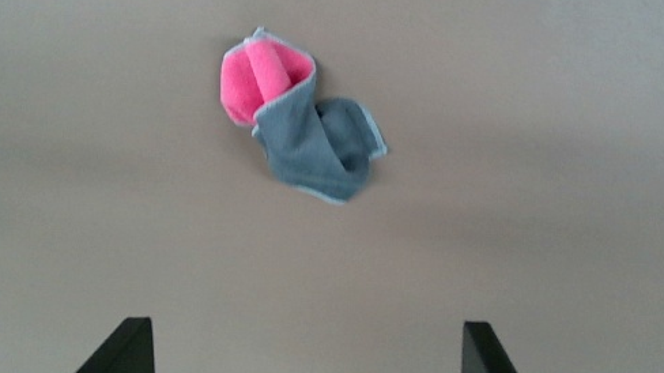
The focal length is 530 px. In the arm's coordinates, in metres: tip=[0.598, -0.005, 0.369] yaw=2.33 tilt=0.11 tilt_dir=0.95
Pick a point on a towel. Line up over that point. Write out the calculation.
Towel: pixel (321, 147)
Spot straight below the gripper: (325, 120)
Error right in the image ~ -0.004 m
Error up in the image ~ -0.018 m
Image right, in the arm's axes = (cos(yaw), sin(yaw)) = (cos(2.33), sin(2.33)) = (-0.688, 0.725)
Image up, in the arm's axes = (-sin(yaw), cos(yaw)) = (-0.725, -0.688)
Move = error right * image right + error up * image up = -0.004 * (-0.688, 0.725) + (-0.018) * (-0.725, -0.688) = (0.016, 0.009) m
New position = tip + move = (0.598, -0.005) + (0.016, 0.009) = (0.614, 0.004) m
Distance to move = sqrt(0.016**2 + 0.009**2) = 0.018 m
Lined up before moving (within 0.02 m)? 0.018 < 0.02, so yes
